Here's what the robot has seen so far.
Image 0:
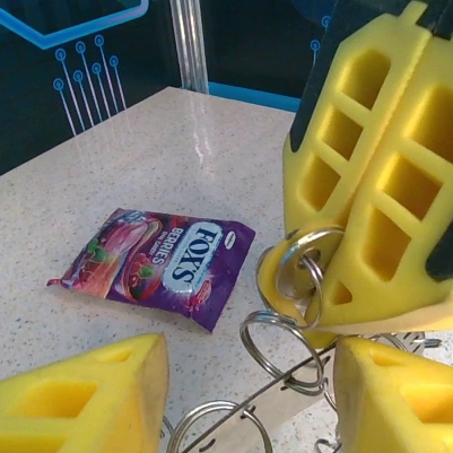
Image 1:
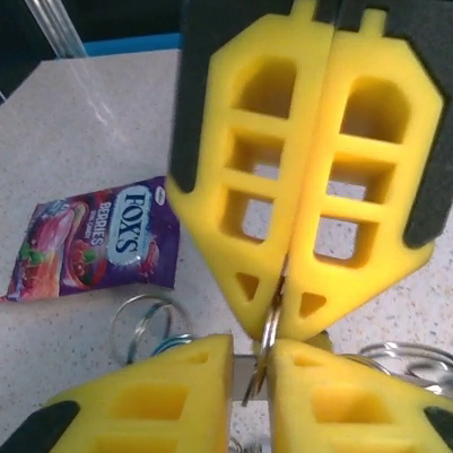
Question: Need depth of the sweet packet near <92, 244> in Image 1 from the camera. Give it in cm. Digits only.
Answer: 39.4

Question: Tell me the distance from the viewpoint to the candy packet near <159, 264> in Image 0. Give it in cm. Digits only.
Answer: 40.1

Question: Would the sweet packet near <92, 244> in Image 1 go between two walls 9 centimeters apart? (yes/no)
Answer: no

